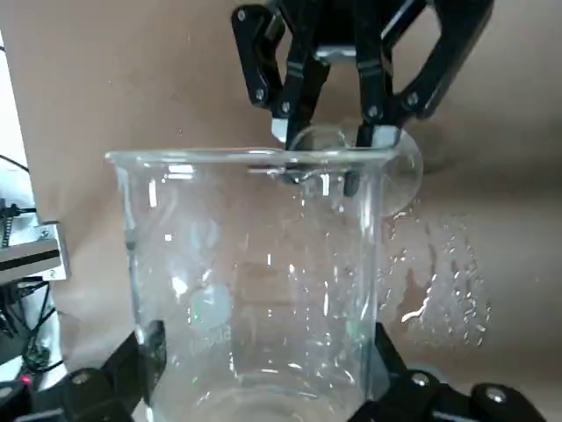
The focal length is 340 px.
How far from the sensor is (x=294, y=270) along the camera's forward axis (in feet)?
0.828

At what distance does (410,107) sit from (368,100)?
0.020 m

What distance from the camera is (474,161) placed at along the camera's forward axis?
33.8 centimetres

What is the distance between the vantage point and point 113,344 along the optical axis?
1.575 ft

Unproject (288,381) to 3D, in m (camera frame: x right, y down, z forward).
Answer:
(0.004, 0.099, 0.203)

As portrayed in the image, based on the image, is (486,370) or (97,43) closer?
(486,370)

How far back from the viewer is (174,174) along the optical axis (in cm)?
20.5

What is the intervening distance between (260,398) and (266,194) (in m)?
0.127

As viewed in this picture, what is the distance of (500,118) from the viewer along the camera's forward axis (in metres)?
0.328

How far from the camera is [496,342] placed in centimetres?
35.1

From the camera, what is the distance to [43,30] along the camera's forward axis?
1.484ft

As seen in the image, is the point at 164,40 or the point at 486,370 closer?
the point at 486,370

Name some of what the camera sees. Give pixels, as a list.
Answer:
- small straight-sided clear glass beaker (249, 282)

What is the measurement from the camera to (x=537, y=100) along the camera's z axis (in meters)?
0.318

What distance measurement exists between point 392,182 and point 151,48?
32.9 cm

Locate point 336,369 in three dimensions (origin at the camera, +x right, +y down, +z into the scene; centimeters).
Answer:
(3.7, 10.4, 23.0)

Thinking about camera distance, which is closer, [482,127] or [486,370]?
[482,127]

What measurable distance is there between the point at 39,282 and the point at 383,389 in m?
0.557
